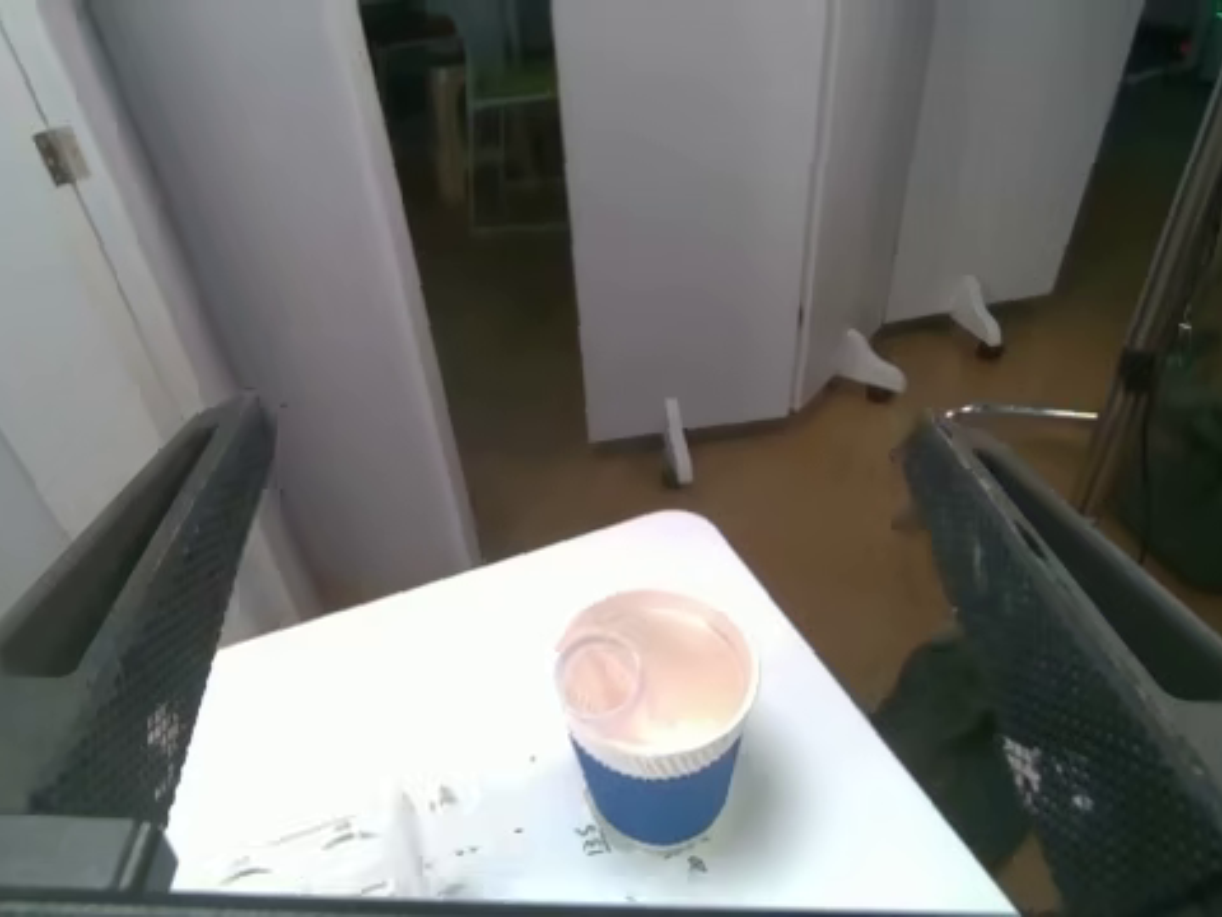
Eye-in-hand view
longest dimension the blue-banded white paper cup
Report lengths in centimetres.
9.5cm

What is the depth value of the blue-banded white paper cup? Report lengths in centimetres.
29.9cm

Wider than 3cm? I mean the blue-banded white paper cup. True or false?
True

